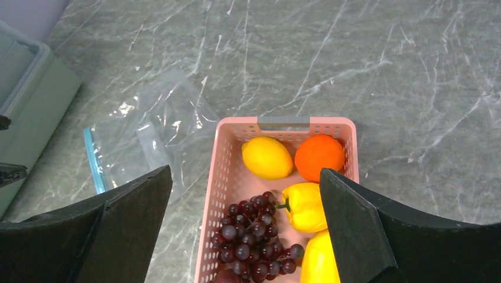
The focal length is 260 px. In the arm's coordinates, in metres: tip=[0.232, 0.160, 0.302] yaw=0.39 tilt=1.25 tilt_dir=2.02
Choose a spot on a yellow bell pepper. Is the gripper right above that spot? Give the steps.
Yellow bell pepper: pixel (301, 198)
Where the gripper would land: (286, 214)
Gap right in the picture ≈ 0.025 m
Gap up in the picture ≈ 0.016 m
Picture right, in the arm's axes = (cos(yaw), sin(yaw)) = (cos(0.39), sin(0.39)) = (0.925, 0.380)
Picture up, in the arm's axes = (-sin(yaw), cos(yaw)) = (-0.380, 0.925)
Move = gap right · picture right + gap up · picture up = 0.025 · (0.925, 0.380) + 0.016 · (-0.380, 0.925) = (0.017, 0.024) m
Target = tip + move = (0.232, 0.160) + (0.017, 0.024) = (0.249, 0.184) m
Distance to move = √(0.017² + 0.024²) = 0.029 m
Lined up (within 0.02 m)? 0.029 ≥ 0.02, so no
